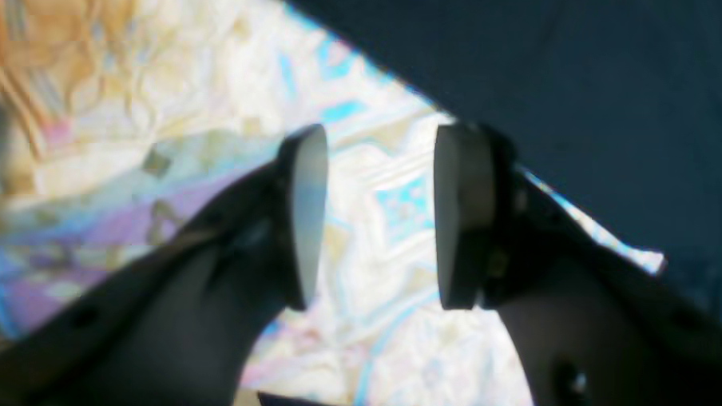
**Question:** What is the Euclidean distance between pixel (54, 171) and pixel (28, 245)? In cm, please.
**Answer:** Around 2.2cm

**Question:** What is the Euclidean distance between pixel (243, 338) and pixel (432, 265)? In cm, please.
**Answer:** Around 12.9cm

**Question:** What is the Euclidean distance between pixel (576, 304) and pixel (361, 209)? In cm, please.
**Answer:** Around 11.7cm

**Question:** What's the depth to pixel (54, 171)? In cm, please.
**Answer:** Around 13.1cm

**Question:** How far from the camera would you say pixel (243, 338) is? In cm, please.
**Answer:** Around 9.0cm

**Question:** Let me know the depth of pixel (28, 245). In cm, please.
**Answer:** Around 13.2cm

